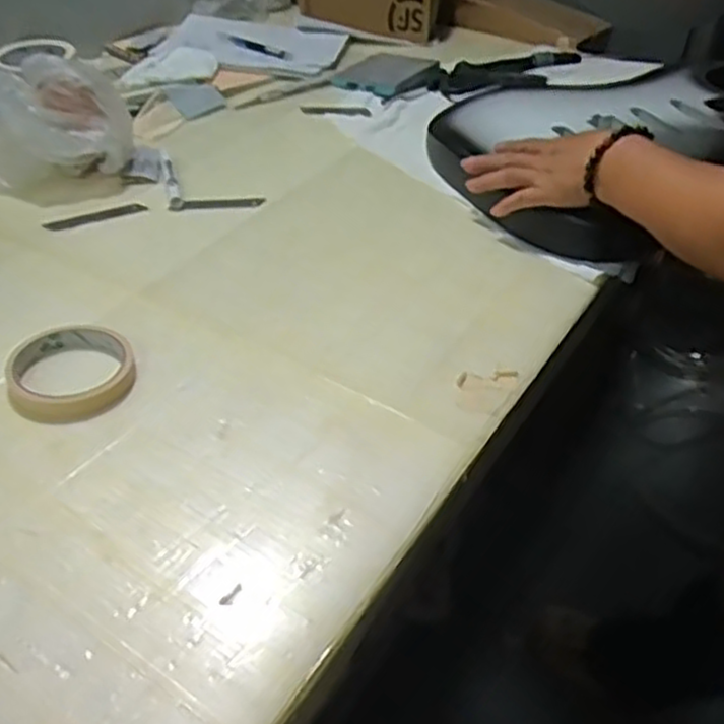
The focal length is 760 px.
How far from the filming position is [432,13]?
1.151 metres

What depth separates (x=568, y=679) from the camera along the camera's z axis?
1.159 m

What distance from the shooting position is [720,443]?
5.517 ft

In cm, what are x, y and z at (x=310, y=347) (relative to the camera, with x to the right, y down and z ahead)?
(-4.3, -1.1, 63.6)

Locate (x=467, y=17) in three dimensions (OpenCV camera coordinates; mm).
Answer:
(167, -541, 1244)

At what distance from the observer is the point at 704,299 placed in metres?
1.758

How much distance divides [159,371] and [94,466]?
0.337 feet

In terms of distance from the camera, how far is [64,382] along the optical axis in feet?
1.881

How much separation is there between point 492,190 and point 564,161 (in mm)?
74

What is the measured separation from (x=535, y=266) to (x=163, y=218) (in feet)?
1.243

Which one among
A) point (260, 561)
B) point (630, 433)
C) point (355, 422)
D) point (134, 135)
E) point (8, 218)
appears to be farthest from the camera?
point (630, 433)

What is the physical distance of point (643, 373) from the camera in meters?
1.808

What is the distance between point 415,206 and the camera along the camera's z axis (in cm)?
80.5

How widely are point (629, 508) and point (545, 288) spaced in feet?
2.857

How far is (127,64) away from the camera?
108.8cm

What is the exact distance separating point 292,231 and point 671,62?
54.9 centimetres

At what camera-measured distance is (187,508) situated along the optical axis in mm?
490

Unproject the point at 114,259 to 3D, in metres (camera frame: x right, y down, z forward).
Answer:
(-0.239, -0.097, 0.741)

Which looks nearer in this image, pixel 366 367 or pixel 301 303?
pixel 366 367

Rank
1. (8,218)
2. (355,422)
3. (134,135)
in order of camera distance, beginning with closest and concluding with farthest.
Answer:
(355,422)
(8,218)
(134,135)

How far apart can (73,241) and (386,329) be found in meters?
0.350

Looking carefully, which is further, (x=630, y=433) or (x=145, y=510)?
(x=630, y=433)
